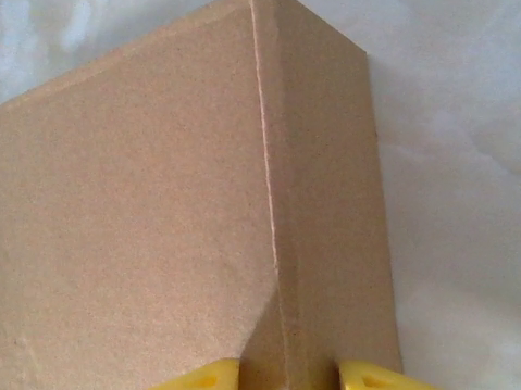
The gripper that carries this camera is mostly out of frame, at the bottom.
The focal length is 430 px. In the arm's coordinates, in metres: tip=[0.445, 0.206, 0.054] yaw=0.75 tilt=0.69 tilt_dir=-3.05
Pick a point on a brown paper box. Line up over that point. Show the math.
Brown paper box: at (168, 211)
Going straight down, the gripper lands at: (290, 382)
Gap right in the image ≈ -0.027 m
Gap up in the image ≈ 0.037 m
Image right, in the arm's axes = (cos(yaw), sin(yaw)) = (cos(0.75), sin(0.75)) = (0.732, 0.682)
Image up, in the arm's axes = (-sin(yaw), cos(yaw)) = (-0.682, 0.732)
Move = gap right × image right + gap up × image up = -0.027 × (0.732, 0.682) + 0.037 × (-0.682, 0.732) = (-0.045, 0.009) m
Target = tip + move = (0.445, 0.206) + (-0.045, 0.009) = (0.400, 0.215) m
Length of the move = √((-0.045)² + 0.009²) = 0.046 m
Lined up before moving (within 0.02 m)? 0.046 ≥ 0.02, so no
